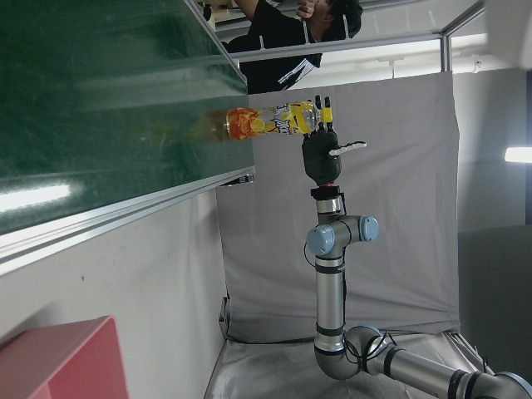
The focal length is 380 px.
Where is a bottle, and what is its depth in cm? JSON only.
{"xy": [293, 118], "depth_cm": 90.1}
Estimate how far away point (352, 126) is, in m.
1.44
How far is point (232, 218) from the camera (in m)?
1.54
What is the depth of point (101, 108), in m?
0.27
